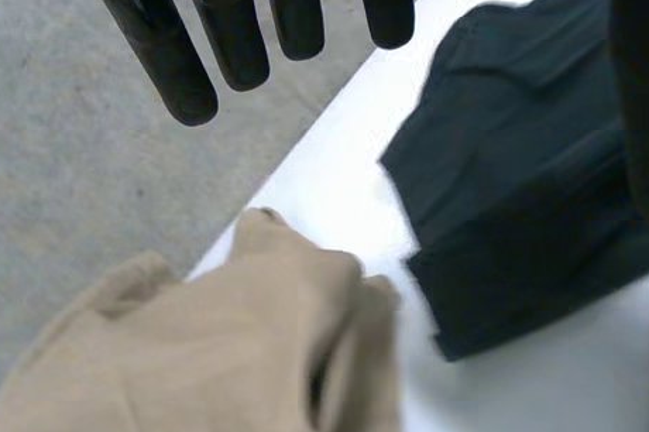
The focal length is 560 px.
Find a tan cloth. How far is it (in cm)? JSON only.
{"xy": [223, 403], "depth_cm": 23.2}
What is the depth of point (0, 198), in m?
0.545
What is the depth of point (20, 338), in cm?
57.4
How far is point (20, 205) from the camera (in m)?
0.553
